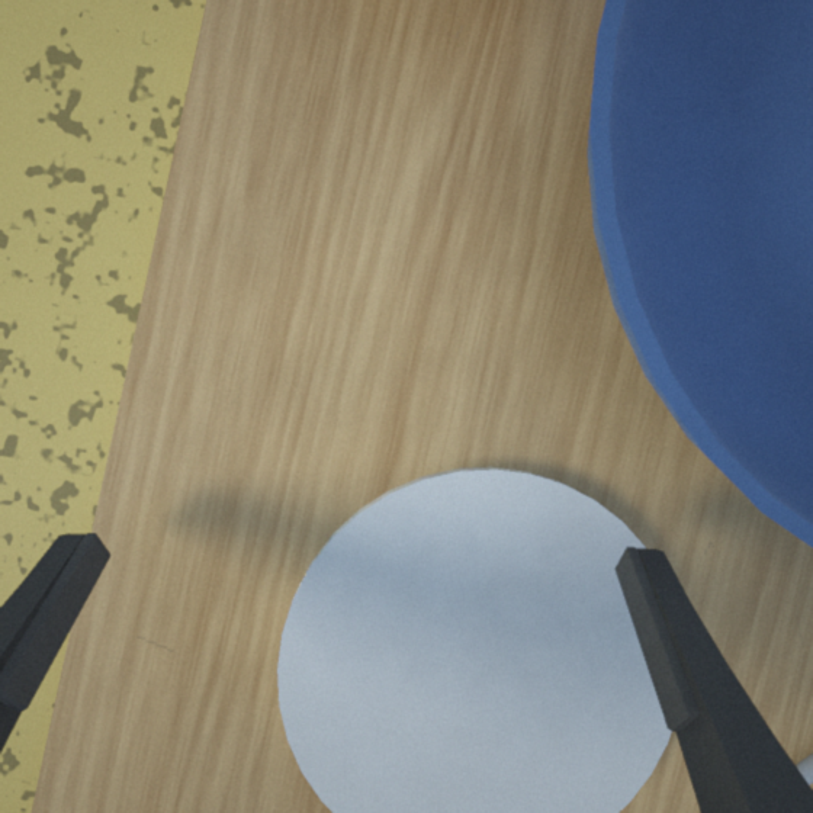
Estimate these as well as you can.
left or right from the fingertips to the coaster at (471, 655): right
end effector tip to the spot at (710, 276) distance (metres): 0.101
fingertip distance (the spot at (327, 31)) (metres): 0.116
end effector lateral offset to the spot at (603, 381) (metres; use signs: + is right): +0.056
